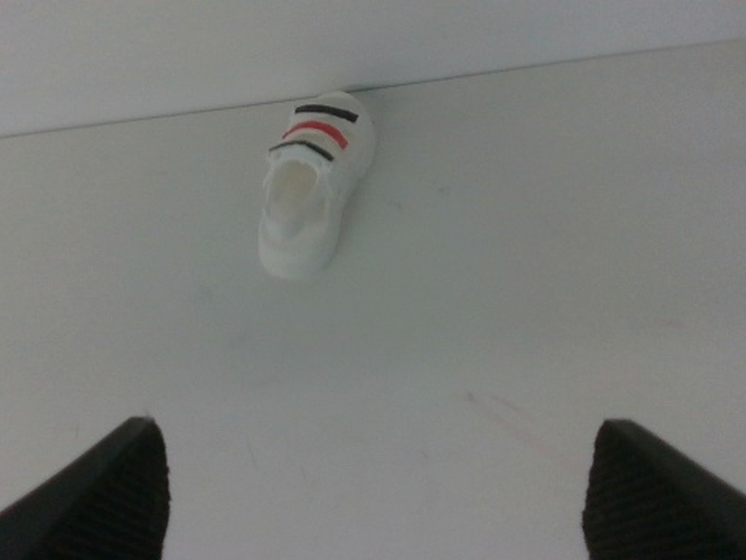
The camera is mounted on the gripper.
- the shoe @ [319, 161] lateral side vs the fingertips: left
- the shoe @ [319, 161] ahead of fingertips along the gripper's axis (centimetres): 30.2
